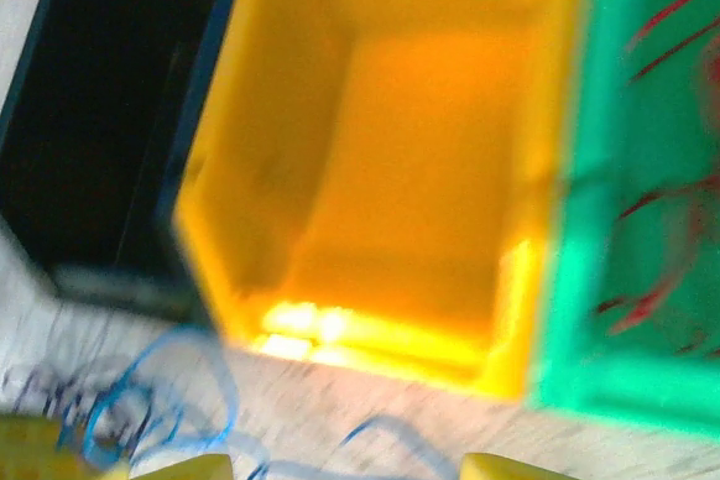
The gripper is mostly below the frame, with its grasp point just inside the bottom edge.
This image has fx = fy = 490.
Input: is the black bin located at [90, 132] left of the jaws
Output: yes
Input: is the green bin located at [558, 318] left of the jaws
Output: no
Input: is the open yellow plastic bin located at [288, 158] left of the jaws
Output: yes
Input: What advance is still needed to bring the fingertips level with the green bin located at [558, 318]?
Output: 4.8 cm
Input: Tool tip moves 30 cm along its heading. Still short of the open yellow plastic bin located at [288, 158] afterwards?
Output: no
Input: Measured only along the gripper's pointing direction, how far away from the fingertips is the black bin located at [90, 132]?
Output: 20.0 cm
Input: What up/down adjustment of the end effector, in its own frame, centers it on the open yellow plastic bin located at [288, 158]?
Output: 3.3 cm up
